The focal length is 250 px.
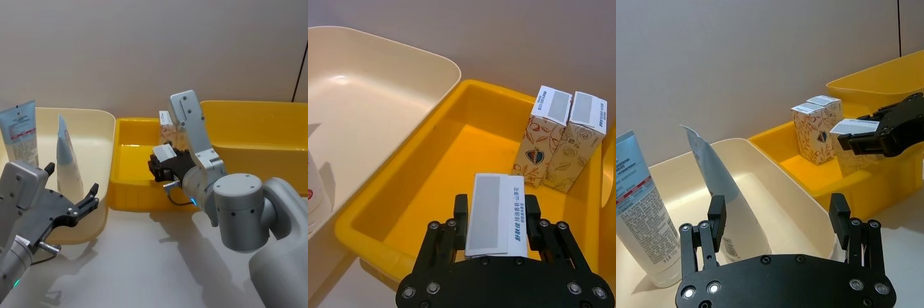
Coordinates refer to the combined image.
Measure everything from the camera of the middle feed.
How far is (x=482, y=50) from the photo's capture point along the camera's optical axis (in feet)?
1.06

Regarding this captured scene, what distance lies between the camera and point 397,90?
0.41 meters

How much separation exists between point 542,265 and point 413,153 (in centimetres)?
15.3

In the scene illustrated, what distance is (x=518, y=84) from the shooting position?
1.084 feet

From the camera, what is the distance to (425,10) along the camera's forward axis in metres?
0.32

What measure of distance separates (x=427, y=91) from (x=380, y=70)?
0.08m

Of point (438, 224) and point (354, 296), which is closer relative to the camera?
point (438, 224)

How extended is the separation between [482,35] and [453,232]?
25.6 cm

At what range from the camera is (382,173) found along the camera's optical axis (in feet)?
0.68

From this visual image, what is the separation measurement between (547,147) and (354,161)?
8.79 inches

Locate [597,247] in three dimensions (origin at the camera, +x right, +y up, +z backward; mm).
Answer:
(100, -69, -178)

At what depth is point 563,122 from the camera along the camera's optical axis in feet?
0.75

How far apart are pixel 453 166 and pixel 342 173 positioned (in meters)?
0.13

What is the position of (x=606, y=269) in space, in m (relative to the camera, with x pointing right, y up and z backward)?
(0.108, -0.087, -0.179)

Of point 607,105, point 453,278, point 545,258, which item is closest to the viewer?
point 453,278

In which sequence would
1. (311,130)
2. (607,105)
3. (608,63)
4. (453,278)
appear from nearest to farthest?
(453,278)
(608,63)
(607,105)
(311,130)

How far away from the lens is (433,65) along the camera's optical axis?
35.7cm

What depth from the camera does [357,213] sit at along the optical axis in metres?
0.18

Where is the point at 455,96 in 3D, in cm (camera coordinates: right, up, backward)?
(-0.7, 6.8, -29.9)

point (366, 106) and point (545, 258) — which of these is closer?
point (545, 258)

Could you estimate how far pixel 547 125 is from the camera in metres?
0.23

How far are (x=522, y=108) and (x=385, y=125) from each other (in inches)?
7.33

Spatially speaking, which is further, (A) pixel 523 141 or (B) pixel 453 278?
(A) pixel 523 141
